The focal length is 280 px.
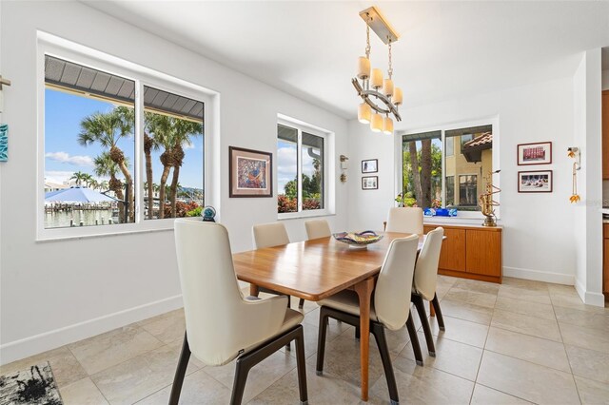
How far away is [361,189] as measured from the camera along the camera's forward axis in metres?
5.37

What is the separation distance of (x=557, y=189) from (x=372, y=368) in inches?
141

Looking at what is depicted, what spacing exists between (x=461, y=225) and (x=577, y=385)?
2.57 metres

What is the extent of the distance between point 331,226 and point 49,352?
391 cm

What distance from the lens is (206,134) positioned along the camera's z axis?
3244 mm

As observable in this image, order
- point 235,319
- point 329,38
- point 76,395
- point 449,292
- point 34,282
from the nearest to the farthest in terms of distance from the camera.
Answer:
point 235,319
point 76,395
point 34,282
point 329,38
point 449,292

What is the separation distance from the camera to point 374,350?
2.09 m

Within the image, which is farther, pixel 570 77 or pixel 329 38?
pixel 570 77

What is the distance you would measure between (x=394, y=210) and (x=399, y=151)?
198 cm

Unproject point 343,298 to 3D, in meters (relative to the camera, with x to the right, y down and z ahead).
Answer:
(0.25, 0.63, 1.85)

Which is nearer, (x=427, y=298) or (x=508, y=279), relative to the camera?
(x=427, y=298)

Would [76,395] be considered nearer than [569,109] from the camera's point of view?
Yes

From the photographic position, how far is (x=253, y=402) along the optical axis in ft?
5.12

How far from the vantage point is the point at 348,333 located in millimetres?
2365

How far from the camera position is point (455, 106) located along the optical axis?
4371 millimetres

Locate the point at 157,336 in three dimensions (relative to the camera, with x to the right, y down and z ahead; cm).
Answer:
(-121, 110, 231)

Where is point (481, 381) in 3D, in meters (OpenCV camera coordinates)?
(1.09, 1.10, 1.72)

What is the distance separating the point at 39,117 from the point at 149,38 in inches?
45.4

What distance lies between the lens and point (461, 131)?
451 centimetres

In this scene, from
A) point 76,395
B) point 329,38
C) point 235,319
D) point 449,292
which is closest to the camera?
point 235,319

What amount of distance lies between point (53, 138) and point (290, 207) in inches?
115

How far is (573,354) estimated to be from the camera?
200cm

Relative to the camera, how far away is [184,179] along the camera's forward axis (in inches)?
122
